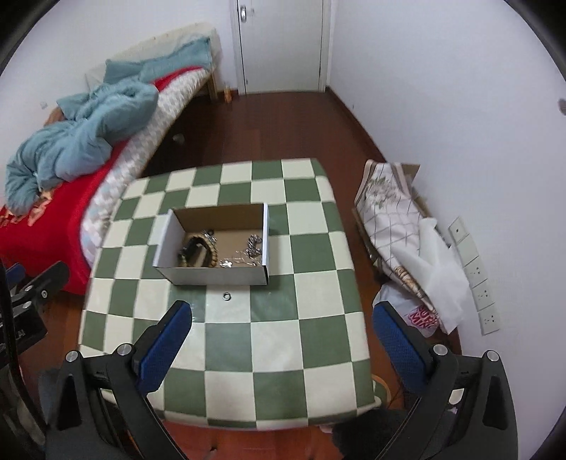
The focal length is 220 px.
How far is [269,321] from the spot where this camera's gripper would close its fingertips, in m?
0.219

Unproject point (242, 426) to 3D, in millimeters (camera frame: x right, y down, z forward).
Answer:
(-58, 276, 232)

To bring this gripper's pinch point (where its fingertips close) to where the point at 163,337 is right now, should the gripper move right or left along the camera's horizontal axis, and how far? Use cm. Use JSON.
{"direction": "left", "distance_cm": 5.1}

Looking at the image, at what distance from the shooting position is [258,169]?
0.522 meters

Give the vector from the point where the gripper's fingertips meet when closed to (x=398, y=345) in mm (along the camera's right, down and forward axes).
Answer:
(51, 10, -51)

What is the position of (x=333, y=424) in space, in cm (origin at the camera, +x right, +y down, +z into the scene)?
(7.8, 27.6, 23.5)

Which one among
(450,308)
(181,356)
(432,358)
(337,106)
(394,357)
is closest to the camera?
(432,358)

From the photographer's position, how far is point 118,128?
514 mm

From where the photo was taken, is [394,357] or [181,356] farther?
[181,356]

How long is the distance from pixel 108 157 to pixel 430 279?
108.4cm

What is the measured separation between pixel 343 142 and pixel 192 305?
56.18 inches

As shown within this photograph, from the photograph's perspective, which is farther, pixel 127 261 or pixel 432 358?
pixel 127 261

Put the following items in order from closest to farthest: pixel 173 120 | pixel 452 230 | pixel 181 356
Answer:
pixel 181 356 → pixel 452 230 → pixel 173 120

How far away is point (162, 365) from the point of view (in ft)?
0.232

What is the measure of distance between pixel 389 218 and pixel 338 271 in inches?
18.07

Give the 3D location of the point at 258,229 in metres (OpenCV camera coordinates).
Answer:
(-0.044, -0.022, 0.421)

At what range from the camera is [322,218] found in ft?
1.431

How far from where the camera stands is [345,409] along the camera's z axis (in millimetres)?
245

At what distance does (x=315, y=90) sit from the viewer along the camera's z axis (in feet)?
6.442

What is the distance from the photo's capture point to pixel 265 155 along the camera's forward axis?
1.277 metres

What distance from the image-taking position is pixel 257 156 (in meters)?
1.273

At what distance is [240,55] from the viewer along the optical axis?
1542 millimetres

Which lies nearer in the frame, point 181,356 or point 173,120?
point 181,356

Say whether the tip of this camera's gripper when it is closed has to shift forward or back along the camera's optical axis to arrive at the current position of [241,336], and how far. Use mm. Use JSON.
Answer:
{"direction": "forward", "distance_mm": 185}

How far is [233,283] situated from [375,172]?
0.655 metres

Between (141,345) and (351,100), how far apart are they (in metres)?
1.934

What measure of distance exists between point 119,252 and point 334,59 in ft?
7.515
